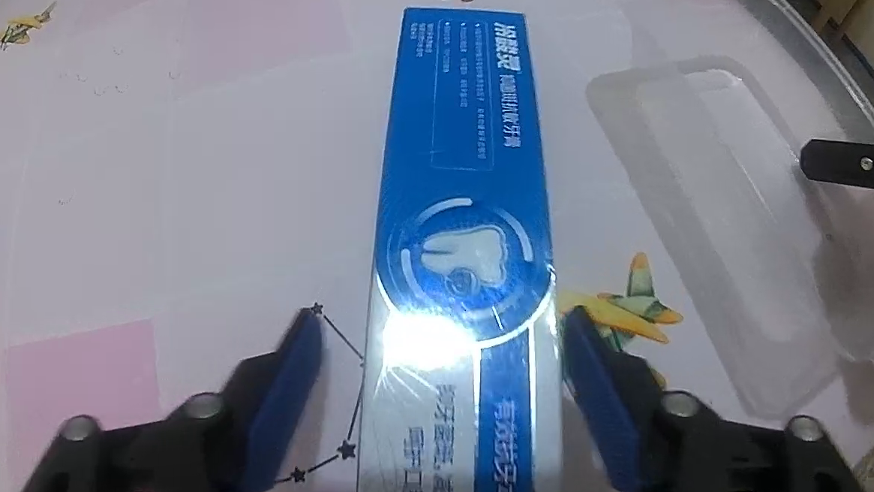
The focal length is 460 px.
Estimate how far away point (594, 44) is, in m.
0.201
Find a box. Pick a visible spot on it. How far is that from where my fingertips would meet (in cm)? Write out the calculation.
Where the fingertips would meet: pixel (441, 321), depth ≈ 13.1 cm
Box: pixel (461, 447), depth ≈ 9.2 cm
Ahead = object depth − fingertip depth = 9.2 − 13.1 = -3.9 cm
Right of the fingertips ≈ 0.4 cm
Down from the fingertips ≈ 2.0 cm
Distance = √(ahead² + right² + down²) = √((-3.9)² + 0.4² + 2.0²) = 4.4 cm
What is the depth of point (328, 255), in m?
0.150
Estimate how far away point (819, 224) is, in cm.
15.8
